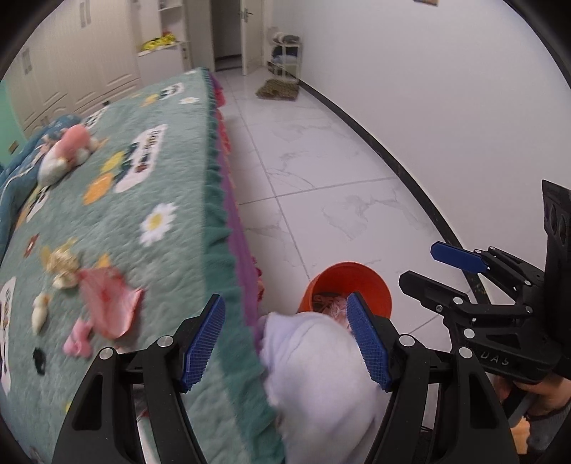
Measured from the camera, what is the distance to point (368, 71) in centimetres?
103.4

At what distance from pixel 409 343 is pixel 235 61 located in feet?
15.107

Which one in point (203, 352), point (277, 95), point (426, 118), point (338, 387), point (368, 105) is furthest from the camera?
point (277, 95)

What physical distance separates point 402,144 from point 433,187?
1.053ft

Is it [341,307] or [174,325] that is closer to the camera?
[174,325]

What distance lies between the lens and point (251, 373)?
0.188m

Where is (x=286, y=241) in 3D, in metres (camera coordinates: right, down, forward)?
(0.008, -0.015, 0.910)

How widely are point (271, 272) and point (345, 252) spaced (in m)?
0.321

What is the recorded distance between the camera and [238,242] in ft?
1.074

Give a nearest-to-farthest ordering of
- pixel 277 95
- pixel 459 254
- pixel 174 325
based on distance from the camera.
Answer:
pixel 459 254 → pixel 174 325 → pixel 277 95

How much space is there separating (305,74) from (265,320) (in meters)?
2.478

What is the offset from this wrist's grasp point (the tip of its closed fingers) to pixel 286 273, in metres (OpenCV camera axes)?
(0.005, 0.071, 0.707)

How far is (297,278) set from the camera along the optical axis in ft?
2.715

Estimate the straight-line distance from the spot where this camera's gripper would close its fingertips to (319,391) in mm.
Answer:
118

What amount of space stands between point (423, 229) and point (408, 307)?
457mm

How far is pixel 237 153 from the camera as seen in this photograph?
1231mm

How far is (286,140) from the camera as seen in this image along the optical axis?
1.328 metres

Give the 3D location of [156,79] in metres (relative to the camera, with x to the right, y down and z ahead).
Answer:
(-1.147, -1.482, 1.286)

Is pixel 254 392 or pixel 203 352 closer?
pixel 203 352

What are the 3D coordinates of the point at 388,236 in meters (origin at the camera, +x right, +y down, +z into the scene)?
(0.487, -0.042, 0.950)

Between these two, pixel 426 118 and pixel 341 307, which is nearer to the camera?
pixel 341 307

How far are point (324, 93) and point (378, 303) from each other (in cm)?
190.4

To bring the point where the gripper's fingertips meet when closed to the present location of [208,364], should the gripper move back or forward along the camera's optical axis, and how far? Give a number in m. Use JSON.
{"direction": "forward", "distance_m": 0.051}

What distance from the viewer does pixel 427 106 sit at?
0.770 meters

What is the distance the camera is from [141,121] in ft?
1.661

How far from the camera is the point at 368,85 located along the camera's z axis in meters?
1.105

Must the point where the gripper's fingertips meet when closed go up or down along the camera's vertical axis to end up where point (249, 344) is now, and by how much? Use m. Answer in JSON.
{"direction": "down", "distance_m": 0.070}
